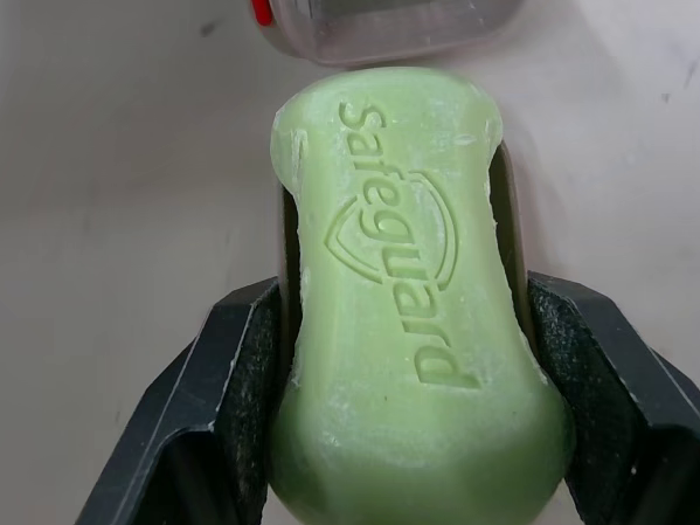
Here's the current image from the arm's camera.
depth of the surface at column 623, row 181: 11.9 cm
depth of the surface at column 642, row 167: 12.1 cm
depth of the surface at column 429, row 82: 9.3 cm
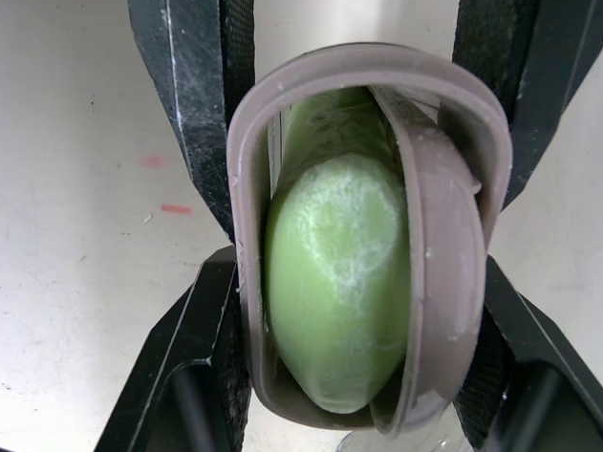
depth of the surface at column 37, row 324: 15.2 cm
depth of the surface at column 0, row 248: 14.4 cm
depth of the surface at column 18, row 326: 15.2 cm
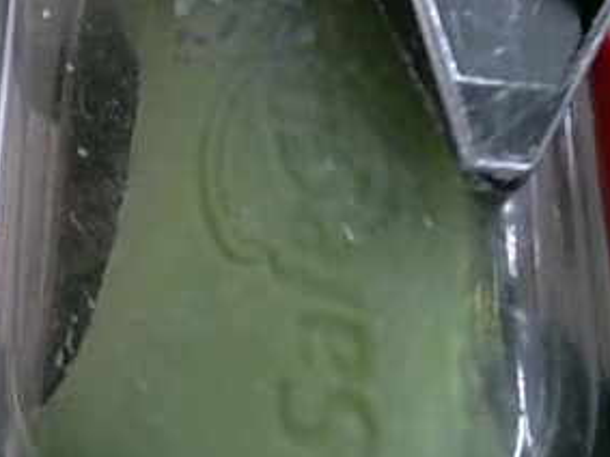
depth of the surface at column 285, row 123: 7.9 cm
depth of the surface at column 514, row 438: 7.4 cm
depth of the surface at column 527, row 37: 7.5 cm
